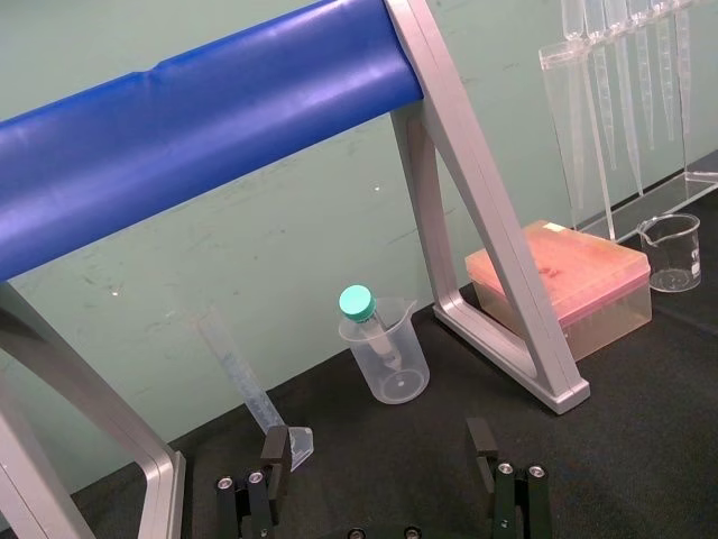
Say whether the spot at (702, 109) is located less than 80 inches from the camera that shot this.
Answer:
Yes
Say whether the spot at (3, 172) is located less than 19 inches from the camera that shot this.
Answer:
Yes
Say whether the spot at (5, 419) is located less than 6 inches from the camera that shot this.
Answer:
No
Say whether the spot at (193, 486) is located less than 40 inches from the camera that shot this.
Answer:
Yes
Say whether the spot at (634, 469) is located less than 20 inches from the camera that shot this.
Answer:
Yes
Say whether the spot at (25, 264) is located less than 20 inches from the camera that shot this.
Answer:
Yes
